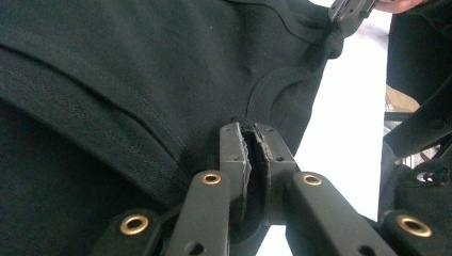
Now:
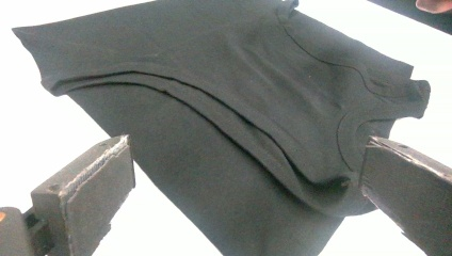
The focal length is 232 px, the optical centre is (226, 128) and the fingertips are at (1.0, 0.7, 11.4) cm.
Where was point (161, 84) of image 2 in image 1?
out of view
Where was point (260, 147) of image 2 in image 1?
[126, 143]
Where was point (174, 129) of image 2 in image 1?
out of view
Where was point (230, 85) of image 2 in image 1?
[75, 37]
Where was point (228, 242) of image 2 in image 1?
out of view
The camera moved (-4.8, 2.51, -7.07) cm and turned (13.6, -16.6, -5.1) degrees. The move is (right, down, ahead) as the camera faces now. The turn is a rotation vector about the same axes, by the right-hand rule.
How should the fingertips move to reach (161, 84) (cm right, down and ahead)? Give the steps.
In image 1: out of view, so can't triangulate
Depth ≈ 22.1 cm
Right of the camera = (x − centre x) × depth / focal length = (161 − 226) × 22.1 / 232 = -6.2 cm
Down from the camera = (y − centre y) × depth / focal length = (84 − 128) × 22.1 / 232 = -4.2 cm
From the fingertips = (right, down, depth) − fingertips = (-6.2, -4.2, 22.1) − (1.0, 0.7, 11.4) = (-7.2, -4.9, 10.7) cm
Is that point where the fingertips would close? no
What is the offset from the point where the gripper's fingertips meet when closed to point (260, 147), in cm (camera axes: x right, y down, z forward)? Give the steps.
In image 1: (126, 143)
Lens distortion: small
Corrected for the turn = (126, 143) rotated by (-13.6, 16.6, 5.1) degrees = (193, 191)
Disparity in x = 193 − 260 = -67 px
Pixels from centre = 193 − 226 = -33 px
Depth = (focal length × move right − pixels from centre × move ahead) / disparity = (232 × (-4.8) − (-33) × (-7.07)) / (-67) = (-1113.6 − 233.31) / (-67) = -1346.91 / (-67) = 20.1 cm
Right of the camera = (x − centre x) × depth / focal length = (260 − 226) × 20.1 / 232 = 2.9 cm
Down from the camera = (y − centre y) × depth / focal length = (147 − 128) × 20.1 / 232 = 1.6 cm
From the fingertips = (right, down, depth) − fingertips = (2.9, 1.6, 20.1) − (1.0, 0.7, 11.4) = (1.9, 0.9, 8.7) cm
Is that point where the fingertips would close? no
